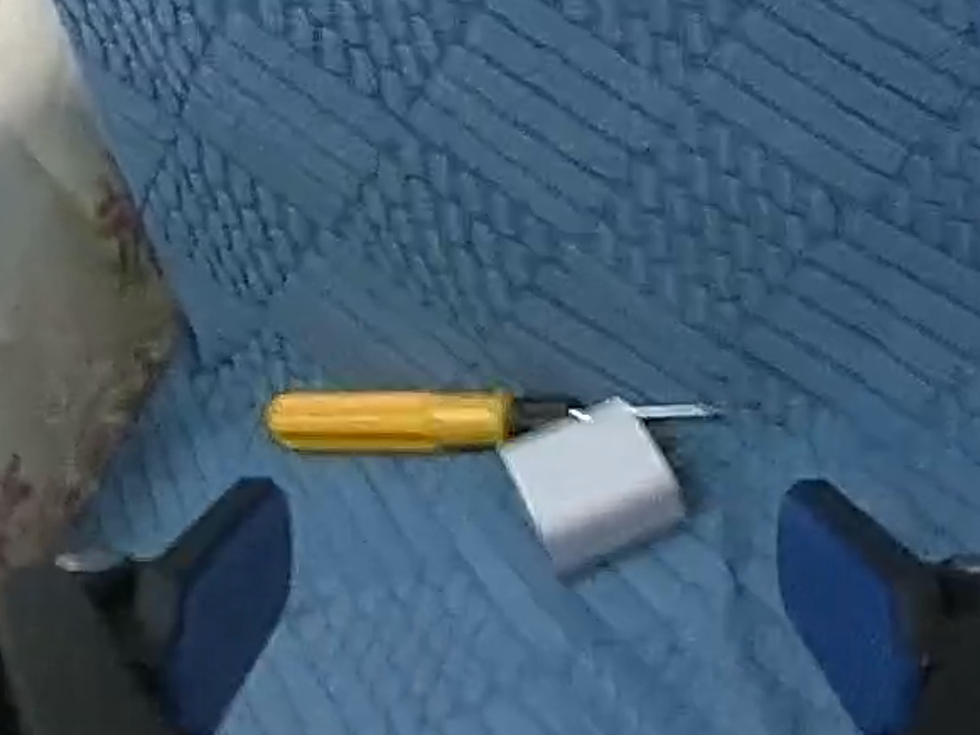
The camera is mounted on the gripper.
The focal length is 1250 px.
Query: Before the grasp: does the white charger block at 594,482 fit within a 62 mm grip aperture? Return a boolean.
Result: true
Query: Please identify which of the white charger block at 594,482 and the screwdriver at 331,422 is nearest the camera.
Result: white charger block
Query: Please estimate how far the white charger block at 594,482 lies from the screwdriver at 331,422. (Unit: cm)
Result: 11.0
